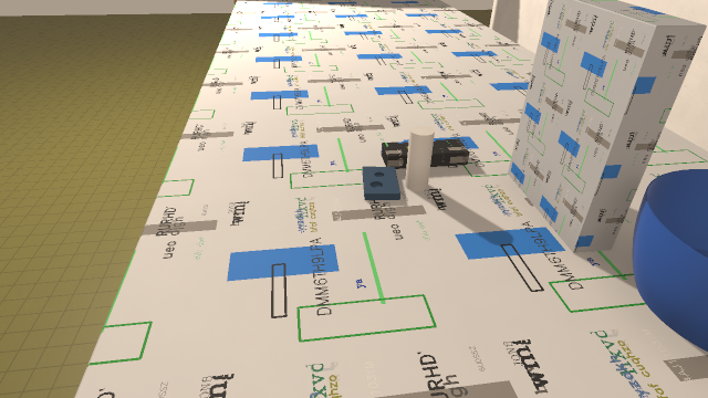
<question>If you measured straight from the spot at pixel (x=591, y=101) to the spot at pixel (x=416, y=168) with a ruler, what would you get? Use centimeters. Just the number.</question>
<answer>18.0</answer>
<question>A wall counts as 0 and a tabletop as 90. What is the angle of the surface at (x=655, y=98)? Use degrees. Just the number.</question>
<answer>0</answer>
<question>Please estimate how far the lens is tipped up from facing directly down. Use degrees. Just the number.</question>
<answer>57</answer>
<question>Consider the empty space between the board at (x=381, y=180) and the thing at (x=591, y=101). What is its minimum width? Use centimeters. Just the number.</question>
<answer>13.8</answer>
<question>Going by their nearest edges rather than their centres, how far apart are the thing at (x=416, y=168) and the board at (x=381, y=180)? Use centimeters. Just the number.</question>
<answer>0.9</answer>
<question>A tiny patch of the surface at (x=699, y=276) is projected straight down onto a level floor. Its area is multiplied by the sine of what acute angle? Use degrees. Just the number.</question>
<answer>4</answer>
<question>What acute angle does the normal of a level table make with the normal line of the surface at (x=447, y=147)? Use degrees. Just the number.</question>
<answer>1</answer>
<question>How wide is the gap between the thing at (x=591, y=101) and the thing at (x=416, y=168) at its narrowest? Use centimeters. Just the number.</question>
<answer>10.4</answer>
